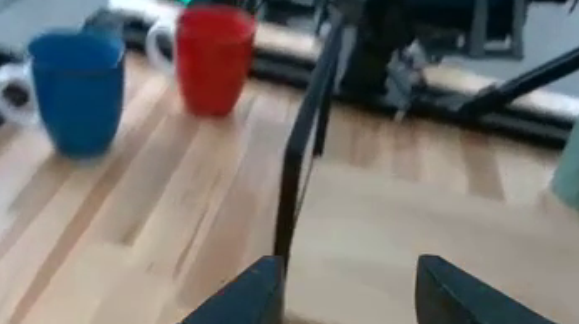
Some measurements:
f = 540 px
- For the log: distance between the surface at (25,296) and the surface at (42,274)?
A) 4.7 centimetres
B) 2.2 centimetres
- B
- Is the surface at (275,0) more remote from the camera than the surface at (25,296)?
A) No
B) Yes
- B
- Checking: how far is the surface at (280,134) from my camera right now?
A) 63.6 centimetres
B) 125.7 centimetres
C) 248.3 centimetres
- A
